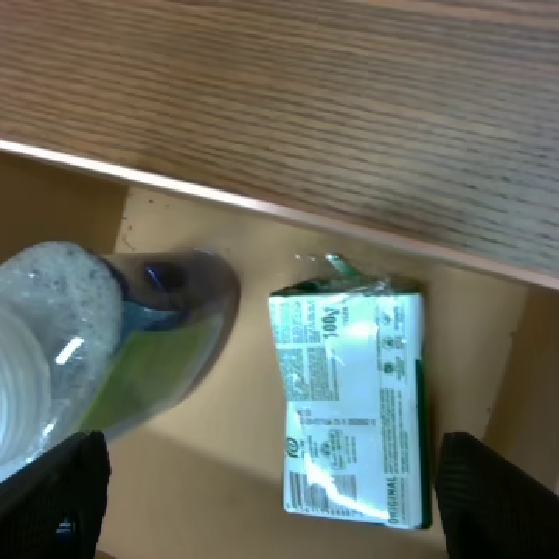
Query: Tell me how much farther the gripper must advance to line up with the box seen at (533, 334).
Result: 0.092 m or so.
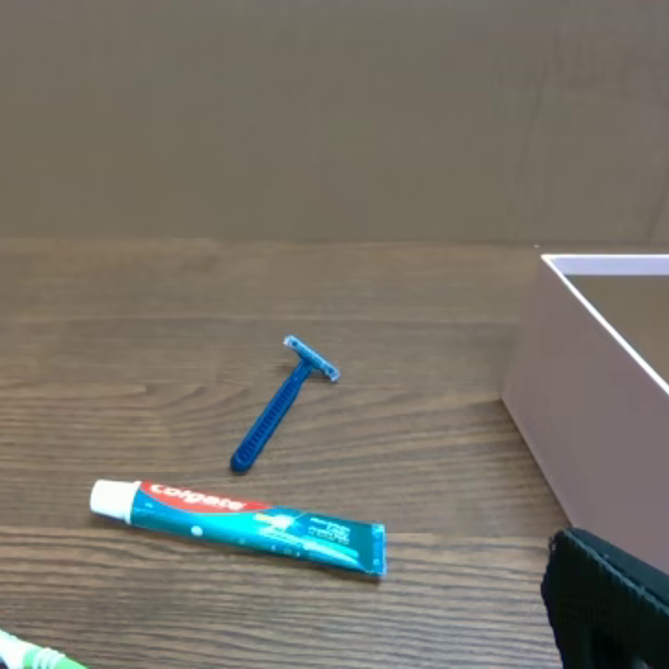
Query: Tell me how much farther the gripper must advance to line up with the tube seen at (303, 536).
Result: 0.142 m or so.
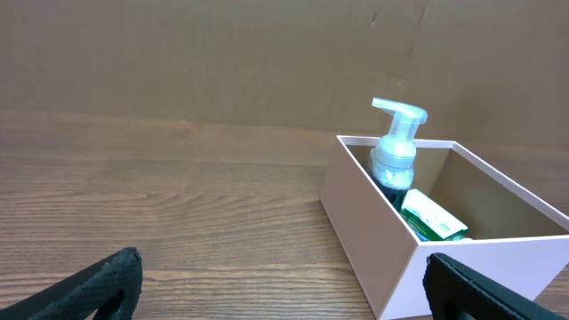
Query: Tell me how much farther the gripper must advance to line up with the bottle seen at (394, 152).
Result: 0.201 m or so.
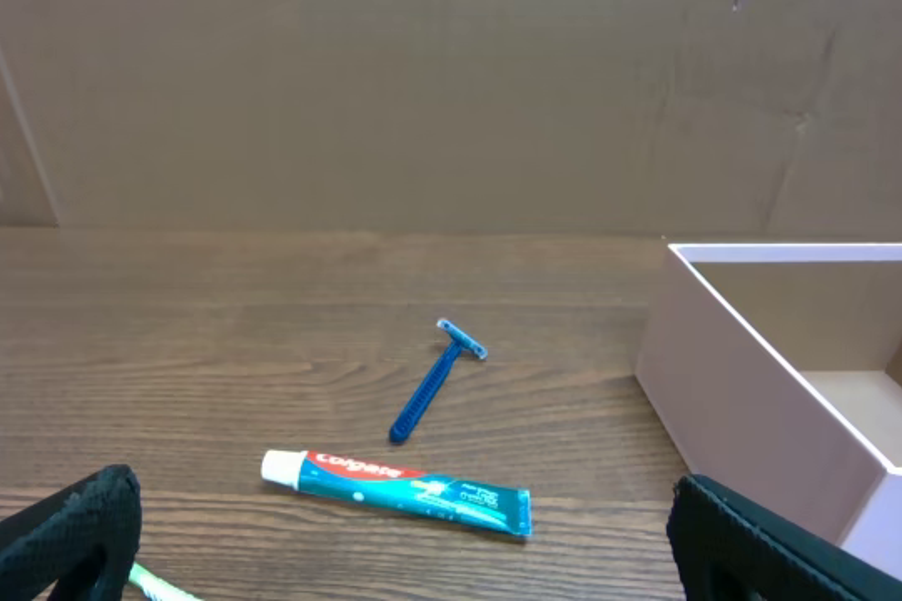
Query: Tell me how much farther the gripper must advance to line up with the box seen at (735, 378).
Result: 0.152 m or so.
